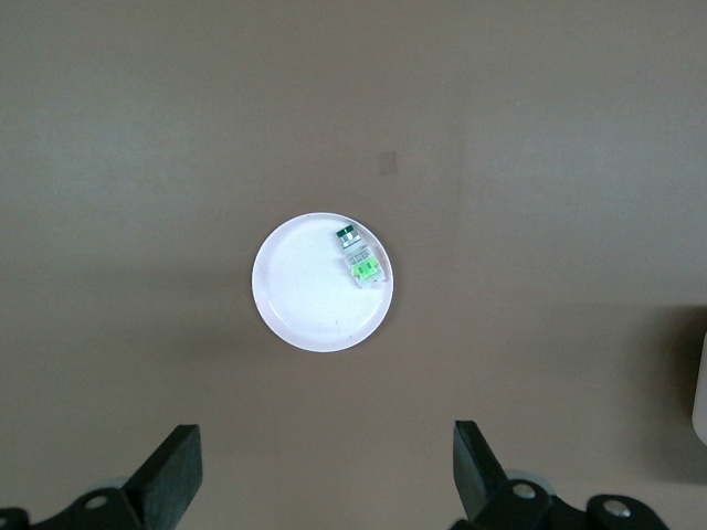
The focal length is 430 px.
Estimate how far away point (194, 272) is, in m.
0.581
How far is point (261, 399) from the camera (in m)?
0.603
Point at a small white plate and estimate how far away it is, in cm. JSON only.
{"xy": [310, 300], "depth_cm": 58.0}
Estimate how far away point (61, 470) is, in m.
0.627
